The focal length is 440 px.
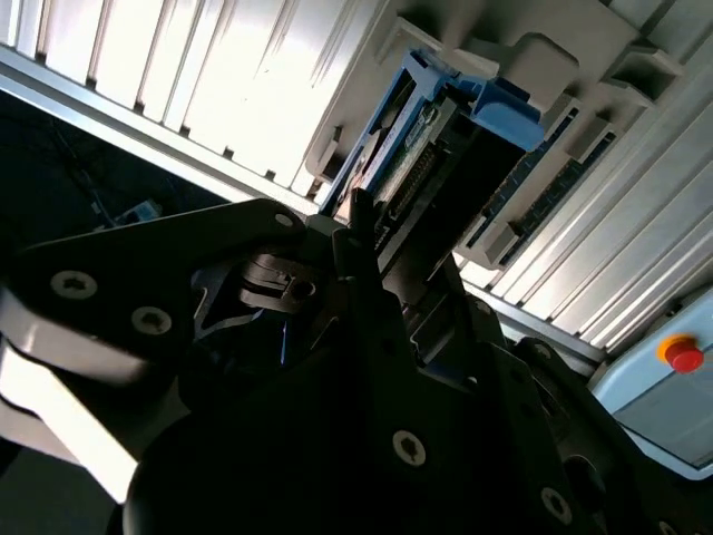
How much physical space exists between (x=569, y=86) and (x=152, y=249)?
354 mm

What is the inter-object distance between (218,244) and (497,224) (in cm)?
34.2

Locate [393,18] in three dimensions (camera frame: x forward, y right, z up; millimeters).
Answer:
(320, 28, 181)

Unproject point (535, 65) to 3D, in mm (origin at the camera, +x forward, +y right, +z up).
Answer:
(206, 85, 94)

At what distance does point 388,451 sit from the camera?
0.065m

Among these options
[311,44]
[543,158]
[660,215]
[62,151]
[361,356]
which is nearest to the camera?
[361,356]

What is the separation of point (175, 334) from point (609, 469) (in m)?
0.095

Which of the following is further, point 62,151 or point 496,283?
point 62,151

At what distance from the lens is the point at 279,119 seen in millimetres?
365

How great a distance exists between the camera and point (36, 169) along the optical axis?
4.054 ft

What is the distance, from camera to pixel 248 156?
0.381 meters

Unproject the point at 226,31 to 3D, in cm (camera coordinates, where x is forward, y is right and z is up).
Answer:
(33.2, -9.8, 17.8)

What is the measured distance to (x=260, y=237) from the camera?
103 mm

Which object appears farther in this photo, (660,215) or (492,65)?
(660,215)

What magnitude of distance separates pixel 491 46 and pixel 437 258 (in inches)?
7.36

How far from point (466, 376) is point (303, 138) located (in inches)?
12.10

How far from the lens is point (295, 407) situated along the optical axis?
2.87 inches

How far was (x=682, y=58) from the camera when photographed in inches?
13.15

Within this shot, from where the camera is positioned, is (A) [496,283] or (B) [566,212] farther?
(A) [496,283]

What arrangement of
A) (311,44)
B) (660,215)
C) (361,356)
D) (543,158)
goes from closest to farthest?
(361,356), (311,44), (543,158), (660,215)

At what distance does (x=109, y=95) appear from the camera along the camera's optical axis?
35.6 cm

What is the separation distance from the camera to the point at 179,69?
1.138 feet

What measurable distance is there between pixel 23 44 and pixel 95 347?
39.5cm
